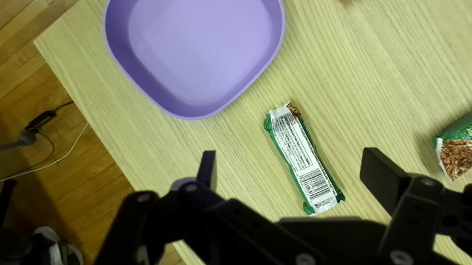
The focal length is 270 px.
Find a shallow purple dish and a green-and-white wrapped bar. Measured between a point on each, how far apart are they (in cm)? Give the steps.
Shallow purple dish: pixel (202, 47), depth ≈ 32.3 cm
Green-and-white wrapped bar: pixel (302, 158), depth ≈ 30.1 cm
Difference across the image ≈ 17.4 cm
Depth difference = 32.3 - 30.1 = 2.2 cm
Distance = √(difference across the image² + depth difference²) = √(17.4² + 2.2²) = 17.5 cm
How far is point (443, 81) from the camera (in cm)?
29.2
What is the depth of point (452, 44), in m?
0.29
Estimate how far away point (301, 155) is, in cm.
30.1
